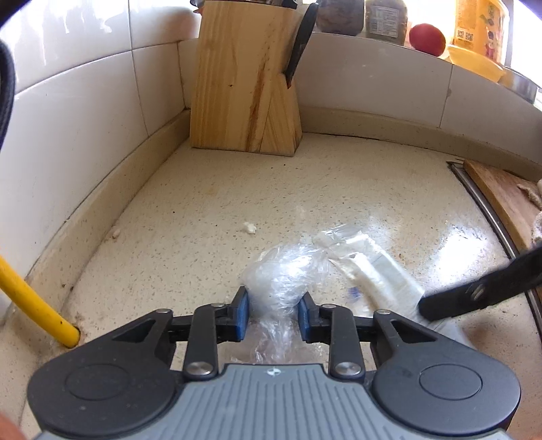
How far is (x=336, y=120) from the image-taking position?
0.374 m

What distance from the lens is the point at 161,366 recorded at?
58 mm

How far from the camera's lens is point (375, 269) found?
0.580ft

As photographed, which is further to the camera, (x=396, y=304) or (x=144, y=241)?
(x=144, y=241)

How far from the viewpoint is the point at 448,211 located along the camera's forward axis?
9.63 inches

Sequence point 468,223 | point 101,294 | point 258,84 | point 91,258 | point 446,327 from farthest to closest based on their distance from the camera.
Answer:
point 258,84 → point 468,223 → point 91,258 → point 101,294 → point 446,327

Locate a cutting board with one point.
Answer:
[501,193]

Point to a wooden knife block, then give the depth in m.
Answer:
(244, 85), 0.274 m

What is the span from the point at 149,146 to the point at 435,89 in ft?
1.497

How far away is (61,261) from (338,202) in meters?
0.274

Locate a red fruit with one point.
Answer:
(427, 39)

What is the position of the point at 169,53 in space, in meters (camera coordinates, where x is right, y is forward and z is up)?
(-0.162, 0.297, 0.283)

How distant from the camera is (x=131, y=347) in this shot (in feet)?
0.211

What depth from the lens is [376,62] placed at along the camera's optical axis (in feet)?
1.001

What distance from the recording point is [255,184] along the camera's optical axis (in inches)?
10.97

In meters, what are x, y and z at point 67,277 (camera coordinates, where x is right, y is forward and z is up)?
(-0.183, 0.167, -0.039)

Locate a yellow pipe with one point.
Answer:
(37,305)

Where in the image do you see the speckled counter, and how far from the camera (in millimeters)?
(203, 190), 273 millimeters

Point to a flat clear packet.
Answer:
[373,267]

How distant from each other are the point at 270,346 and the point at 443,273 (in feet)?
0.532

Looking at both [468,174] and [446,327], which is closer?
[446,327]

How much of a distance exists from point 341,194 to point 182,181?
0.186 meters

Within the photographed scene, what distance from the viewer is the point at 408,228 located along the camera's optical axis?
225 mm
